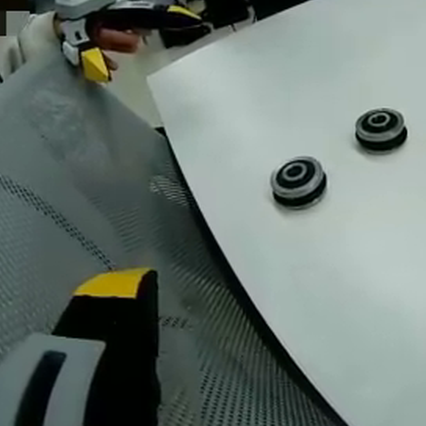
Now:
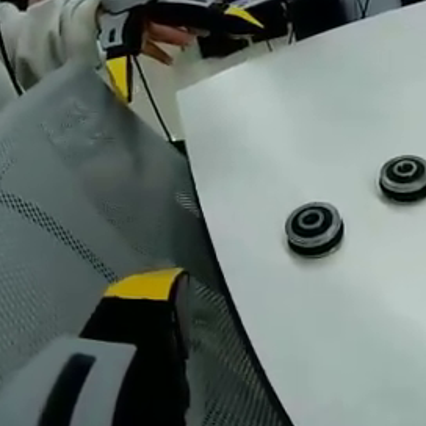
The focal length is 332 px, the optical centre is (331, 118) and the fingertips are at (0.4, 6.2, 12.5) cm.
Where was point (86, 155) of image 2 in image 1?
[68, 138]
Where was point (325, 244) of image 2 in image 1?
[309, 194]
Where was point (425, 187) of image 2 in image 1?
[399, 135]
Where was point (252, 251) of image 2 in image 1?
[240, 209]
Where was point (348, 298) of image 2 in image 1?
[337, 246]
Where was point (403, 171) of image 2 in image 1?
[377, 122]
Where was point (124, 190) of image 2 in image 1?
[105, 173]
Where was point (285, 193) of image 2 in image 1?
[266, 155]
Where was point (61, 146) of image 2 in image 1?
[45, 128]
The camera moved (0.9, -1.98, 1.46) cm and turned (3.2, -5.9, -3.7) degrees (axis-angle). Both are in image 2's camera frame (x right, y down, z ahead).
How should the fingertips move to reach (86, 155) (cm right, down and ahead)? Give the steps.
Same point in image 1: (68, 138)
Lens distortion: too large to triangulate
Depth ~ 24.3 cm
Right of the camera ~ -22.5 cm
Down from the camera ~ 3.4 cm
From the fingertips = (right, down, depth) - fingertips = (-22.5, 3.4, 24.3) - (0.4, 6.2, 12.5) = (-22.9, -2.8, 11.8) cm
If I closed now, would that point be between the fingertips? no
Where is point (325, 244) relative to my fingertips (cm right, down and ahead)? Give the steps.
Same point in image 1: (309, 194)
Lens distortion: too large to triangulate
Depth ~ 21.6 cm
Right of the camera ~ -0.5 cm
Down from the camera ~ 8.6 cm
From the fingertips = (right, down, depth) - fingertips = (-0.5, 8.6, 21.6) - (0.4, 6.2, 12.5) = (-0.9, 2.4, 9.1) cm
If I closed now, would that point be between the fingertips? no
